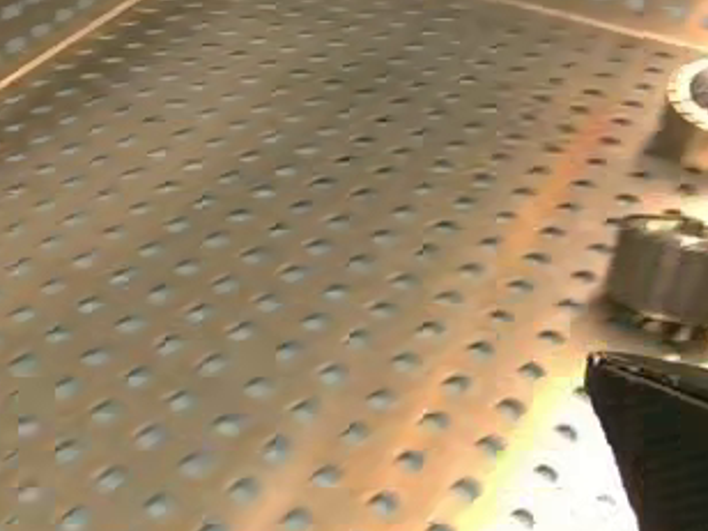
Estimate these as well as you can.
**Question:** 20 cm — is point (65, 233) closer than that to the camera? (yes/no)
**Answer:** no

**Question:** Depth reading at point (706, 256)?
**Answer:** around 26.0 cm

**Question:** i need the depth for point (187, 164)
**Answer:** around 31.2 cm

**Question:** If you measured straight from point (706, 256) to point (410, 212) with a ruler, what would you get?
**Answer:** around 8.8 cm

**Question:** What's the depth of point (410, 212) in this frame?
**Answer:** around 30.3 cm

